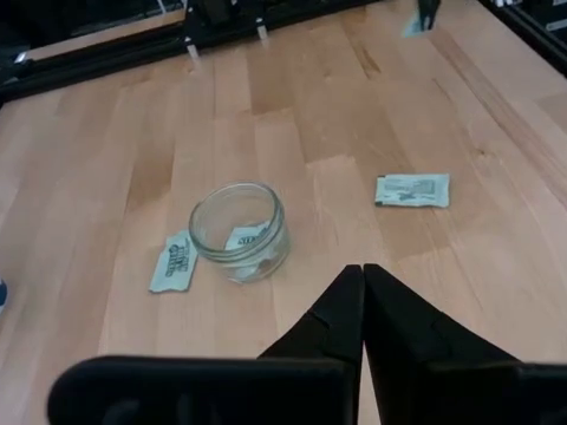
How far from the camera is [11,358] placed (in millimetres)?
318

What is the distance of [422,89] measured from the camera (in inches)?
16.19

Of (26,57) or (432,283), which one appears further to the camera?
(26,57)

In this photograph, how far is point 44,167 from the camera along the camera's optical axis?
19.10 inches

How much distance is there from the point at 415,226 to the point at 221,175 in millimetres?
201

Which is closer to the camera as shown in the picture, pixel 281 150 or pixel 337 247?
pixel 337 247

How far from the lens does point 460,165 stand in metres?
0.330

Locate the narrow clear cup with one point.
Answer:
(240, 230)

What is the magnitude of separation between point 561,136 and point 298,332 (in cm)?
36.9

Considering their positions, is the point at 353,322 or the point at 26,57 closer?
the point at 353,322

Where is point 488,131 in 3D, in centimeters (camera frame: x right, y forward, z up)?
(19.5, 34.8, 7.7)

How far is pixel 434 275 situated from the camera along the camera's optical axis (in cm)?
27.0

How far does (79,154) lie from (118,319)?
259mm

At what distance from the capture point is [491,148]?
1.095ft

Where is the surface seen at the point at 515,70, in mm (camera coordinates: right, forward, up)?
(253, 395, 155)

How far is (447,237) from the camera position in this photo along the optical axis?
0.287 m

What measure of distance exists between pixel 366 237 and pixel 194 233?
134mm

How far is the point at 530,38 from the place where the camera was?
0.426 m
